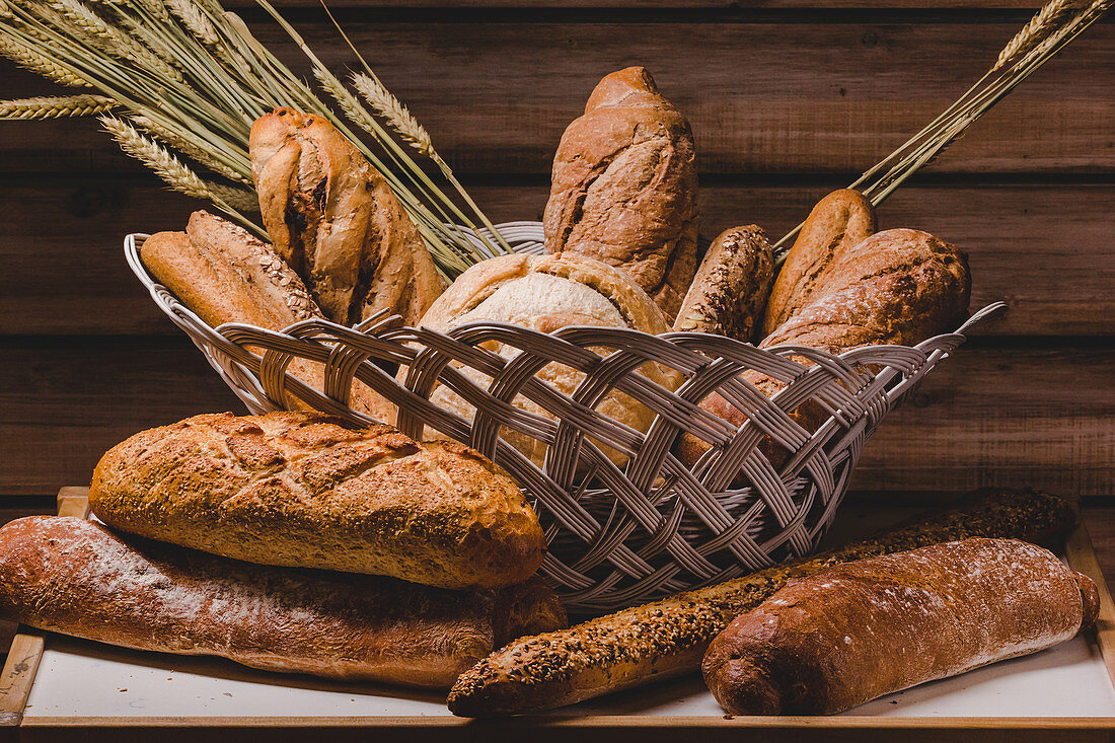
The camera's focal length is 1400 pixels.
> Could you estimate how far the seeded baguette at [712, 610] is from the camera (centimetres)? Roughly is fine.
83cm
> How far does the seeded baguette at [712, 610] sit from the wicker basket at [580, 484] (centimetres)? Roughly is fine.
11cm
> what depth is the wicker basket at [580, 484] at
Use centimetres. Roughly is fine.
82cm
